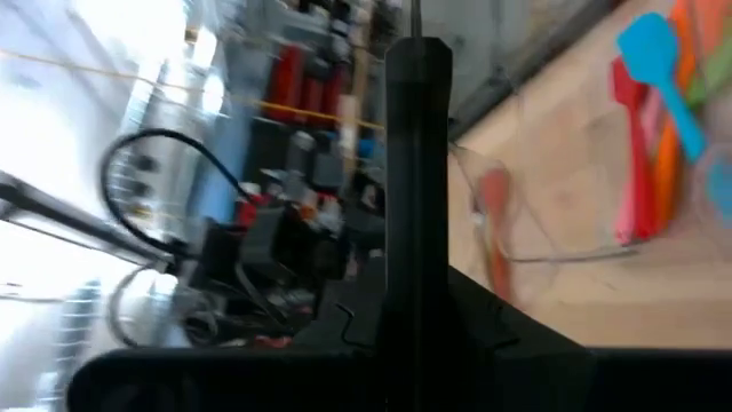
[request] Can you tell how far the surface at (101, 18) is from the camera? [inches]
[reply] Roughly 126 in.
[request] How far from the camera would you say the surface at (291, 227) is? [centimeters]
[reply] Its depth is about 30 cm.
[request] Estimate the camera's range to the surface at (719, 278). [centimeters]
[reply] It's about 26 cm away.
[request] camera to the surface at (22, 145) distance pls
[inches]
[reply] Roughly 105 in.
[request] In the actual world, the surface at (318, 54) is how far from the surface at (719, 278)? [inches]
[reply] About 170 in, straight-line.
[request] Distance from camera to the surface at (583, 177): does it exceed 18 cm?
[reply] Yes
